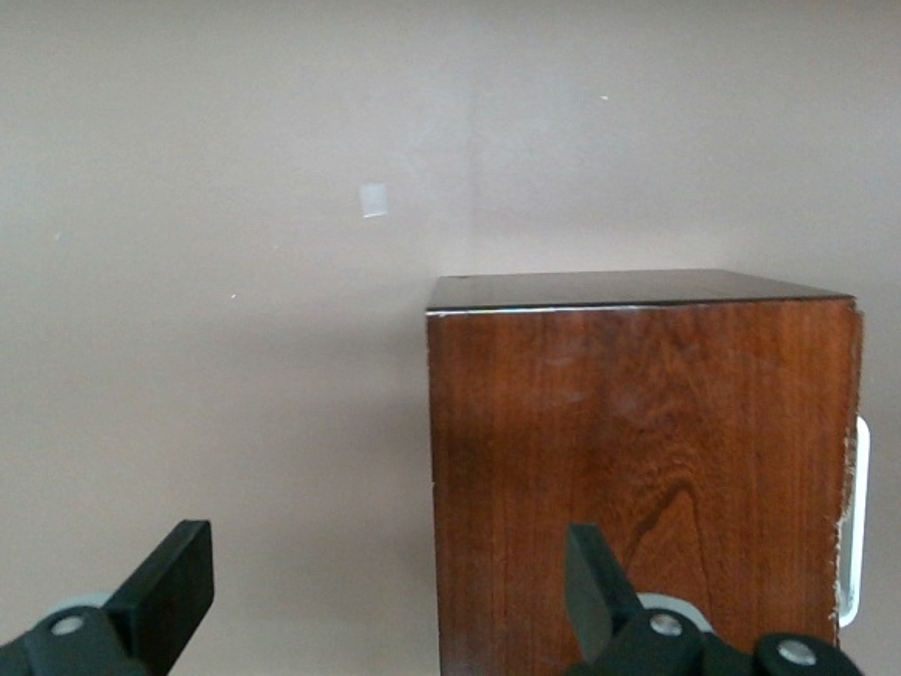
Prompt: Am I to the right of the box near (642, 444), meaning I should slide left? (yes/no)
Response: No.

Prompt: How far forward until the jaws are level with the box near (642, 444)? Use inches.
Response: 8.0

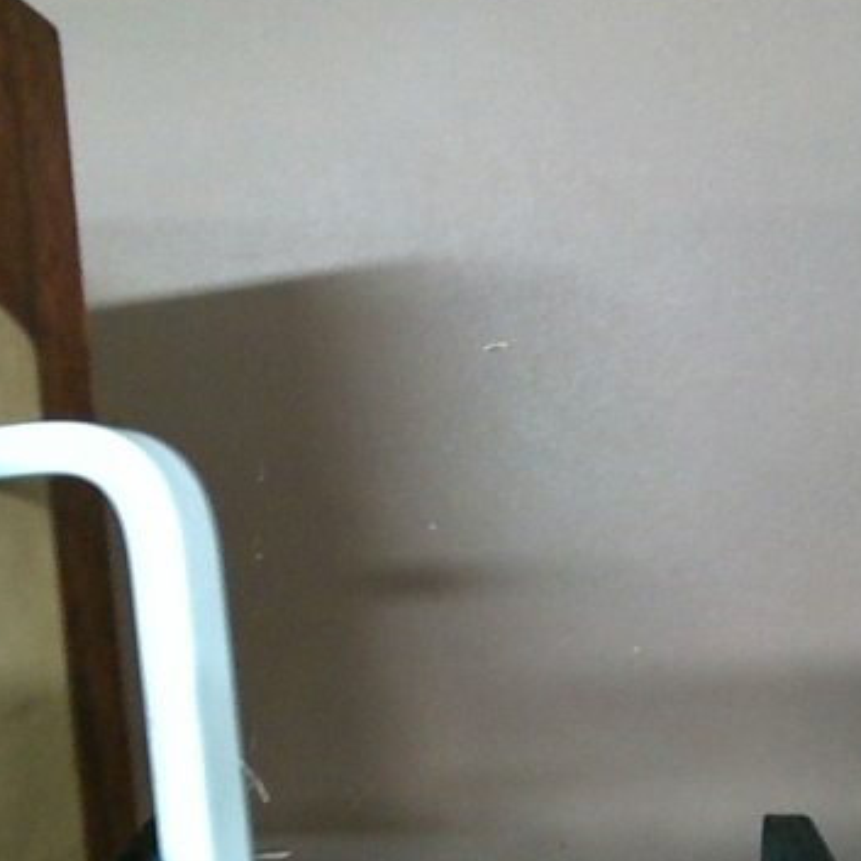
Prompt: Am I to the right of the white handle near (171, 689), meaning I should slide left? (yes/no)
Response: Yes.

